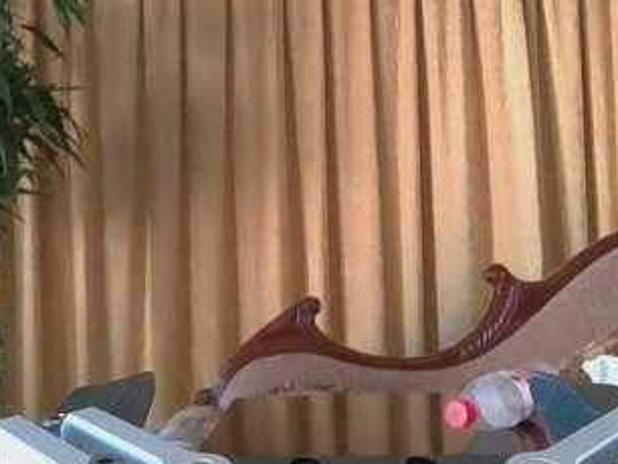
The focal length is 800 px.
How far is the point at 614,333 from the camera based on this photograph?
2158 millimetres

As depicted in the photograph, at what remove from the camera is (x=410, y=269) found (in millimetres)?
2886

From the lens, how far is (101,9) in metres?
2.93

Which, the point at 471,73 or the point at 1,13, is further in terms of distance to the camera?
the point at 471,73

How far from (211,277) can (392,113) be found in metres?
0.90

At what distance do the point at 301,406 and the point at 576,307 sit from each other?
146.4cm

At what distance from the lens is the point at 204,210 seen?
292.1cm

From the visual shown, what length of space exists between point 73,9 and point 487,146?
1.52 meters

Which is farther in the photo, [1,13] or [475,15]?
[475,15]

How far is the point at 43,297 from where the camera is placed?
2901 mm

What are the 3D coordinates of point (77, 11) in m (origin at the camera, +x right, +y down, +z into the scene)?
(-0.735, -0.704, 2.495)

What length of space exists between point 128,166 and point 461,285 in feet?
4.24

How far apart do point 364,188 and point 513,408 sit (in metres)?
2.01

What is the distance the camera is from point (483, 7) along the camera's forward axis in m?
2.91

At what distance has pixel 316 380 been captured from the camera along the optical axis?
223.8cm

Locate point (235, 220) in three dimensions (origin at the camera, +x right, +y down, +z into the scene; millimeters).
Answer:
(-272, -43, 2934)

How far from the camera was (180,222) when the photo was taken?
292.5 centimetres

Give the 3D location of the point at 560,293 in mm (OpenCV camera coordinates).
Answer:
(739, 180, 2350)

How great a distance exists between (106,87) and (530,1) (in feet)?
5.30

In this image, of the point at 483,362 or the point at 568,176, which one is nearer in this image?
the point at 483,362

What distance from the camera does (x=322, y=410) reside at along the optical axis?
103.9 cm
